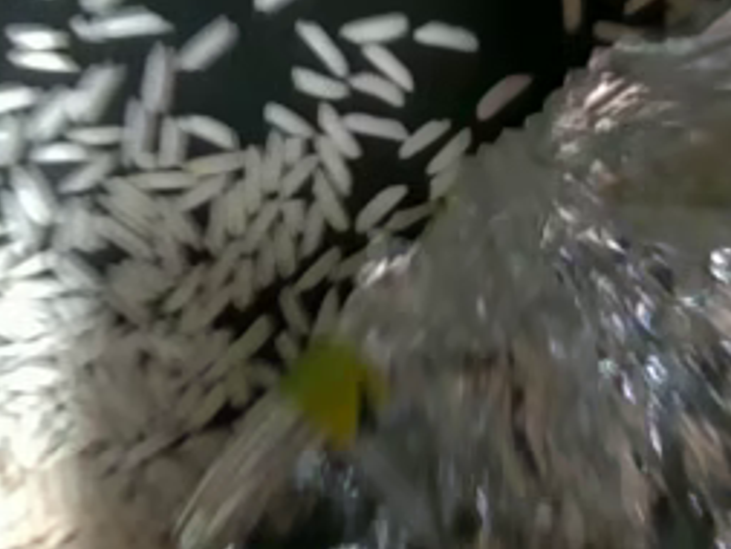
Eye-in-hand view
est. distance the surface at (273, 455) to the surface at (137, 232): 29 mm
distance from camera to the surface at (137, 232): 103 mm
Euclidean the surface at (709, 374)–the surface at (437, 15): 50 mm
the surface at (437, 15) z distance from camera: 103 mm
depth at the surface at (255, 400): 106 mm
